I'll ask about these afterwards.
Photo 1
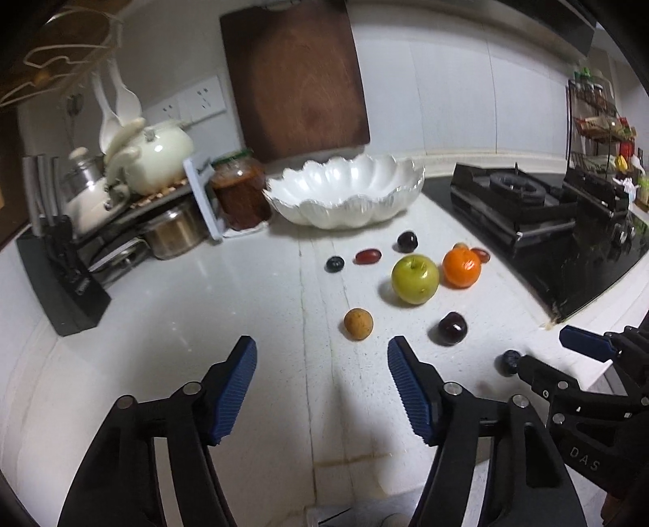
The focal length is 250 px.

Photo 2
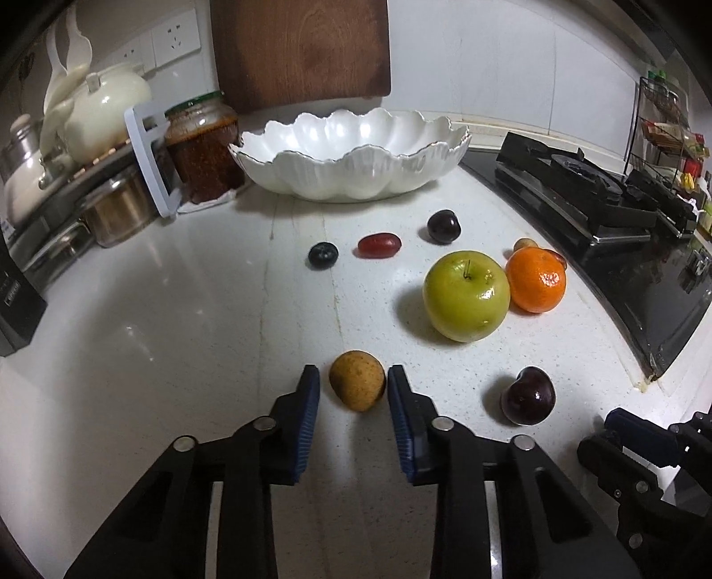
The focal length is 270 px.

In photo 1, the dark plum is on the right.
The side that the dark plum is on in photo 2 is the right.
